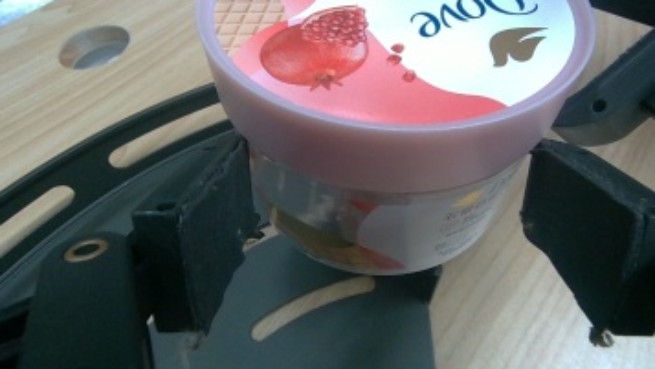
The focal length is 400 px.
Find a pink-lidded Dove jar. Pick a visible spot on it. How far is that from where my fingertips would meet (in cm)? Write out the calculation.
Where the fingertips would meet: pixel (386, 175), depth ≈ 11.4 cm
Pink-lidded Dove jar: pixel (399, 39), depth ≈ 8.1 cm
Ahead = object depth − fingertip depth = 8.1 − 11.4 = -3.3 cm
Right of the fingertips ≈ 0.0 cm
Down from the fingertips ≈ -3.0 cm
Straight-line distance = √(ahead² + right² + down²) = √((-3.3)² + 0.0² + (-3.0)²) = 4.5 cm
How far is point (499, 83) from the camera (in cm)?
7.4
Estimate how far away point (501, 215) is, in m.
0.198
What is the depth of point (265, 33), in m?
0.083
